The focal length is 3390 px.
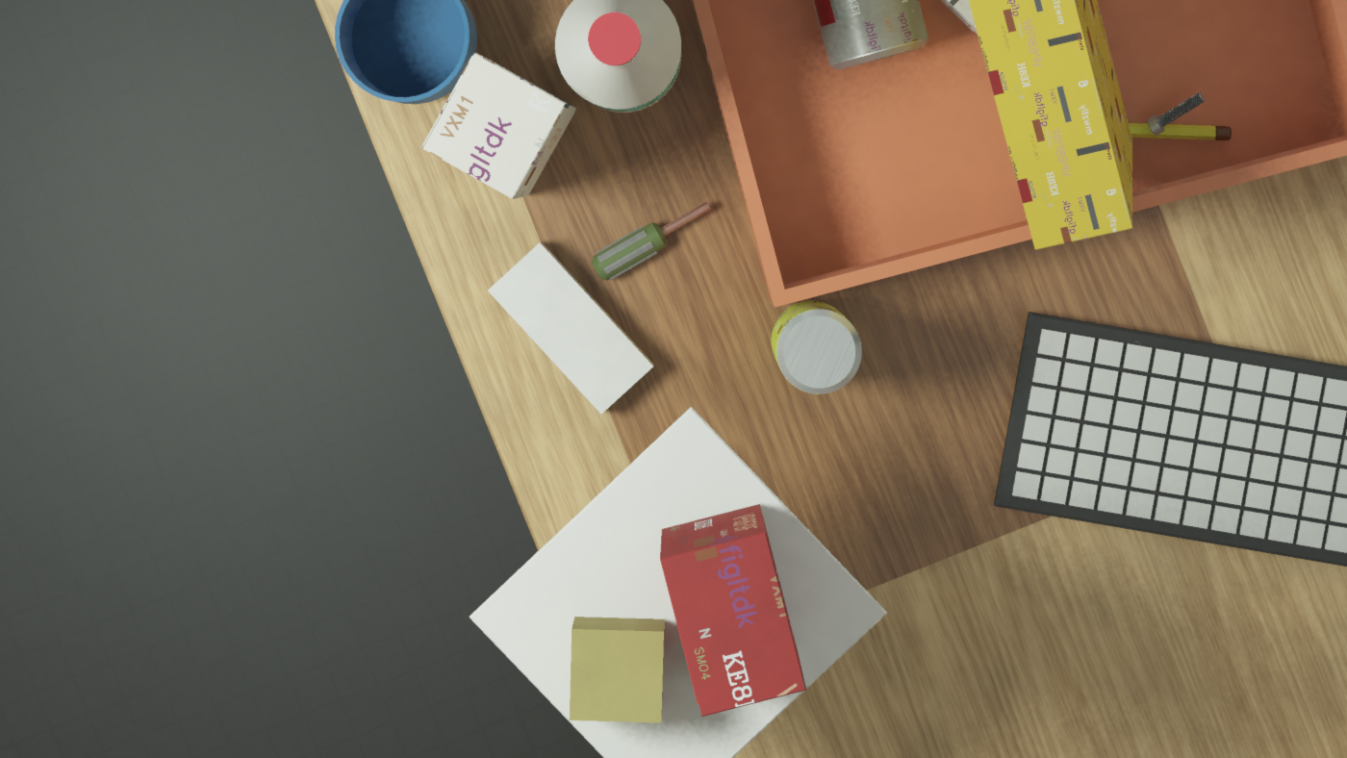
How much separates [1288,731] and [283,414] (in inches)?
48.49

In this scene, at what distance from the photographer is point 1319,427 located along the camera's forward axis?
2.23 metres

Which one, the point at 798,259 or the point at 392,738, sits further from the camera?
the point at 392,738

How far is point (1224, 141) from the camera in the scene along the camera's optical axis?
2227mm

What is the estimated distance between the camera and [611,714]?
6.620 ft

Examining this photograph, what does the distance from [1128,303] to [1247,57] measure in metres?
0.18

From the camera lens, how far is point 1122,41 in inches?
87.50

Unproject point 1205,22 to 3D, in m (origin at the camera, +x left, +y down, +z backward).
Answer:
(-0.348, -0.234, -2.222)

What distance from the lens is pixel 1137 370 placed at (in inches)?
87.62

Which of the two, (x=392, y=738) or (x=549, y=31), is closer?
(x=549, y=31)

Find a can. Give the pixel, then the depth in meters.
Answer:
[816,347], 2.105 meters

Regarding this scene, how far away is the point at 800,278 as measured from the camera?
2233mm

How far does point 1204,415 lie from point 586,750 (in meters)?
1.12

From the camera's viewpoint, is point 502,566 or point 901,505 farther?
point 502,566

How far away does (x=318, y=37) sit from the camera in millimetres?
3167

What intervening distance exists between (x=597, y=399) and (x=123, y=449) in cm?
108.5

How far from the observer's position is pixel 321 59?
10.395 feet

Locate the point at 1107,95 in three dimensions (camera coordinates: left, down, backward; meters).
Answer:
(-0.269, -0.176, -2.104)

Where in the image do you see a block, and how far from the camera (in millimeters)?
(617, 669), 2016 millimeters
